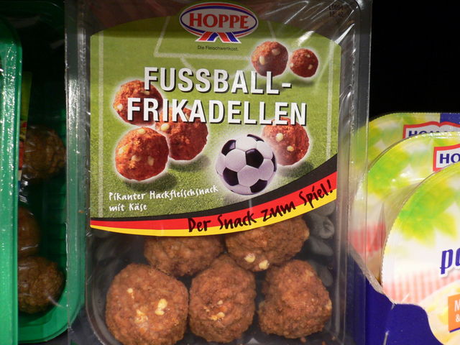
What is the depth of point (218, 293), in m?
0.24
